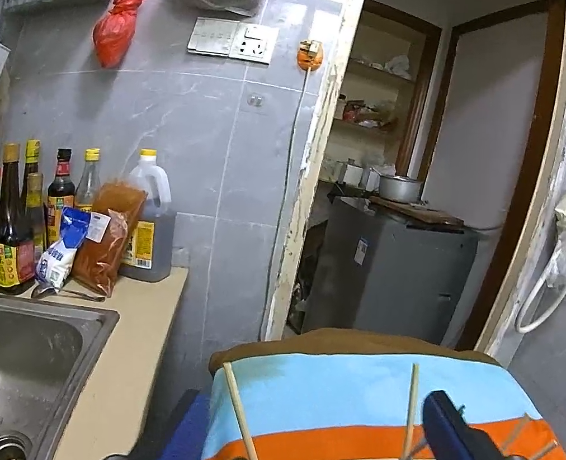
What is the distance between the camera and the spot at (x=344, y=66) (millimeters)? Depth: 694 millimeters.
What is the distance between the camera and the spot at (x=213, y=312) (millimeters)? Depth: 786 millimeters.
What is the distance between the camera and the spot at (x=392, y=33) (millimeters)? Depth: 1909 millimeters.
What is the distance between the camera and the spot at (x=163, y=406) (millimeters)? Depth: 827 millimeters.
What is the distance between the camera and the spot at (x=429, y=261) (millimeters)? Depth: 1237 millimeters.
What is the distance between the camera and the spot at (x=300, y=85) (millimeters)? Depth: 681 millimeters.
